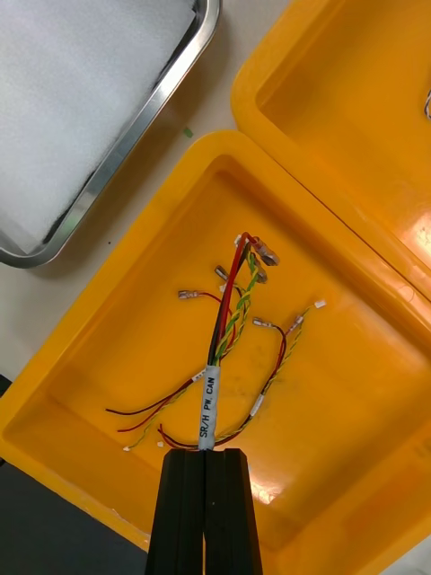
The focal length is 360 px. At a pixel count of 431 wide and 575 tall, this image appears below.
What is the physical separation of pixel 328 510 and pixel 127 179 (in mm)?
378

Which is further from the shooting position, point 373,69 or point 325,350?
point 325,350

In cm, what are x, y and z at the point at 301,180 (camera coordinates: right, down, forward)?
(5.8, -6.7, 22.1)

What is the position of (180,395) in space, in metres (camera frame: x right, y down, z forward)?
(-0.025, 0.102, 0.334)

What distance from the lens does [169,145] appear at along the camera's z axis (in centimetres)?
28.1

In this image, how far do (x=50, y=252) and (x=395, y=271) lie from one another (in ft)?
0.826

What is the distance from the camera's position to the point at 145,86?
264 millimetres

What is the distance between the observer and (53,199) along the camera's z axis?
0.944ft

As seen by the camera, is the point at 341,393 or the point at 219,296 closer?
the point at 219,296

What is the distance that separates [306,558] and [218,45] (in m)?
0.467

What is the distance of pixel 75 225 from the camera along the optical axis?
27.6 centimetres

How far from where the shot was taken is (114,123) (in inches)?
10.67

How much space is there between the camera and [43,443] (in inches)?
11.80

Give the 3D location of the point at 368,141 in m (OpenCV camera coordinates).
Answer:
(0.124, -0.113, 0.272)

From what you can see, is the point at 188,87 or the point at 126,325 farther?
the point at 126,325

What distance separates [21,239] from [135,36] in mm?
181

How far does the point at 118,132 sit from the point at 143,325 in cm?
16.1

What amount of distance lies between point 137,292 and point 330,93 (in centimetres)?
22.0

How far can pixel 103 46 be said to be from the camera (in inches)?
10.16

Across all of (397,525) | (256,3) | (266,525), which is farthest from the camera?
(266,525)

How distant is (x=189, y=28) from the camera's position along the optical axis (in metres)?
0.251

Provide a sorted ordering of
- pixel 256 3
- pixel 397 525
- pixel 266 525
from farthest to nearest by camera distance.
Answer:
pixel 266 525 > pixel 397 525 > pixel 256 3

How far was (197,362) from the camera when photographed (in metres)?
0.325
